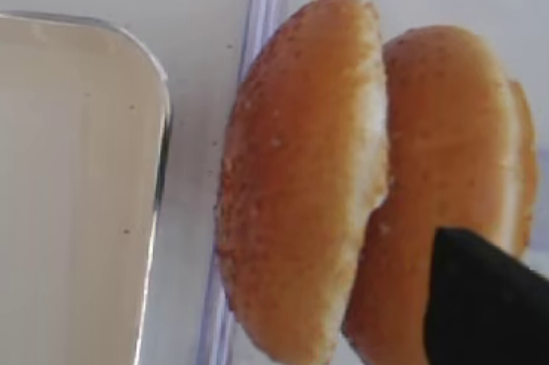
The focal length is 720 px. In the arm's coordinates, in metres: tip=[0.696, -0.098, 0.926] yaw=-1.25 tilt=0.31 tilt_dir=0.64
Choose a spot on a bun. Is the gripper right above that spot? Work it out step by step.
Bun: pixel (304, 165)
Going straight down, the gripper lands at: (218, 218)
Error right in the image ≈ 0.019 m
Error up in the image ≈ 0.016 m
Image right, in the arm's axes = (cos(yaw), sin(yaw)) = (cos(-1.25), sin(-1.25)) = (0.315, -0.949)
Image up, in the arm's axes = (-sin(yaw), cos(yaw)) = (0.949, 0.315)
Move = error right × image right + error up × image up = 0.019 × (0.315, -0.949) + 0.016 × (0.949, 0.315) = (0.021, -0.013) m
New position = tip + move = (0.696, -0.098) + (0.021, -0.013) = (0.717, -0.111) m
Distance to move = √(0.021² + (-0.013)²) = 0.025 m
Lined up (within 0.02 m)? 0.025 ≥ 0.02, so no
